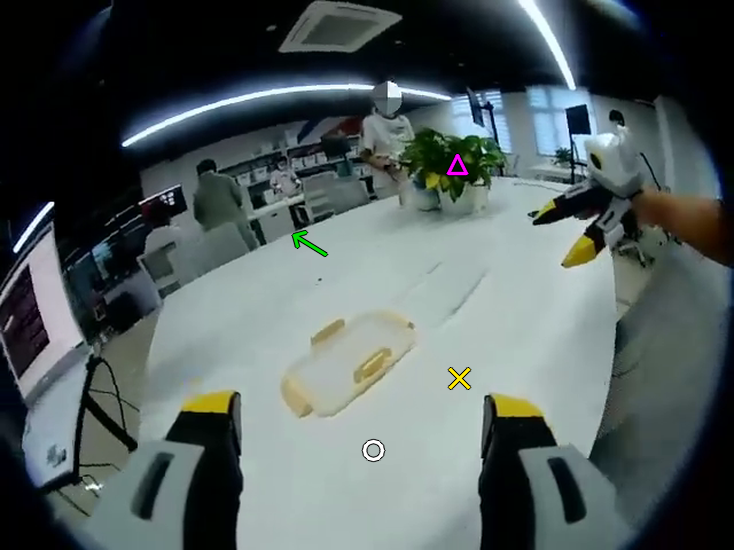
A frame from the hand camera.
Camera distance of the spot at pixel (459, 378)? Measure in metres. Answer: 0.255
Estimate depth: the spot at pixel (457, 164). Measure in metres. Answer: 0.691
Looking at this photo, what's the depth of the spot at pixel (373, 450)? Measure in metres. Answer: 0.202
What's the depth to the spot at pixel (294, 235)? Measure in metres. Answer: 1.082
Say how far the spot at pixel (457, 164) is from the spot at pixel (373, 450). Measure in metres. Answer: 0.806
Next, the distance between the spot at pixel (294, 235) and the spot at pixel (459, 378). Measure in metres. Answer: 0.994
